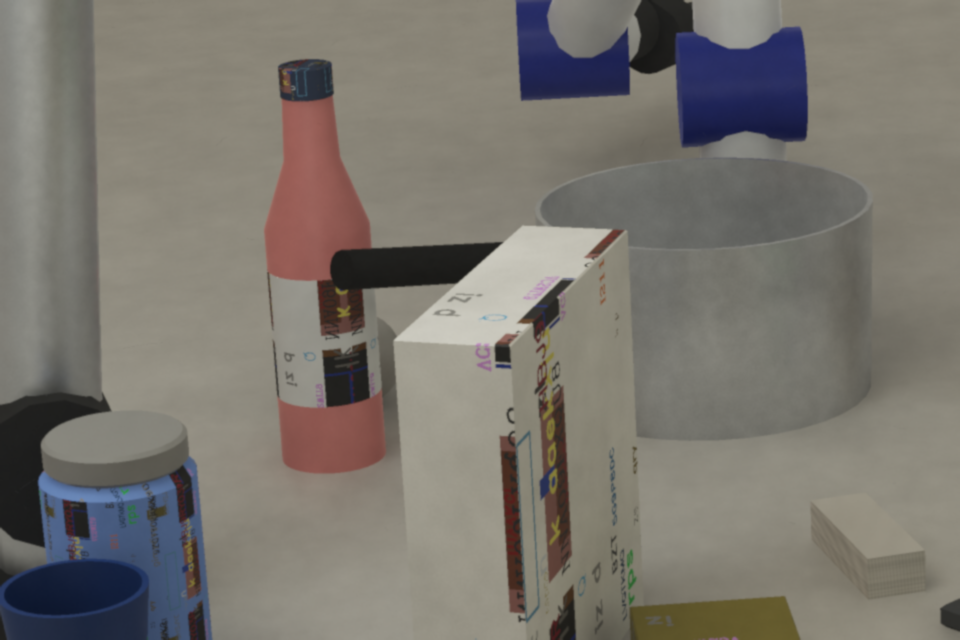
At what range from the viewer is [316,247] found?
5.635ft

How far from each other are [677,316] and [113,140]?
2.908 feet

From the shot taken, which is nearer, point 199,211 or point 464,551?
point 464,551

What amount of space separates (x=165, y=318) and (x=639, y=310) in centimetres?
42.2

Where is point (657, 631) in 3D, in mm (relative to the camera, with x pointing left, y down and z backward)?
(-83, 146, -1453)

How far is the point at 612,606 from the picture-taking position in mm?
1496

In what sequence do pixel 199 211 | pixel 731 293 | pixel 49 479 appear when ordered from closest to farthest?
pixel 49 479
pixel 731 293
pixel 199 211

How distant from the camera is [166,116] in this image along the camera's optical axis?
2.593 m

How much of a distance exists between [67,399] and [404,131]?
3.354 ft

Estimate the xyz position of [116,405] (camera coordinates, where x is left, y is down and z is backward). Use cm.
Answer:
(22.3, 5.2, -189.3)

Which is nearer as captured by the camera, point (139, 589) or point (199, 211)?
point (139, 589)

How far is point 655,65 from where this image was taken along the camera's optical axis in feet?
7.735

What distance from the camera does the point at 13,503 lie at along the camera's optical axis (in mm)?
1509

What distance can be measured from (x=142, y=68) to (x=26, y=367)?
50.77 inches

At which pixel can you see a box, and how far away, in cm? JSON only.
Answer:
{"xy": [524, 445], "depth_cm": 135.5}

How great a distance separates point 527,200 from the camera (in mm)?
2282

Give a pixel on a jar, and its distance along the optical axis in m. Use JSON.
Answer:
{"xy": [131, 509], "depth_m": 1.422}

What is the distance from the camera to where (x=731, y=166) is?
1922mm

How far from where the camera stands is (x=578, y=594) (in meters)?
1.442
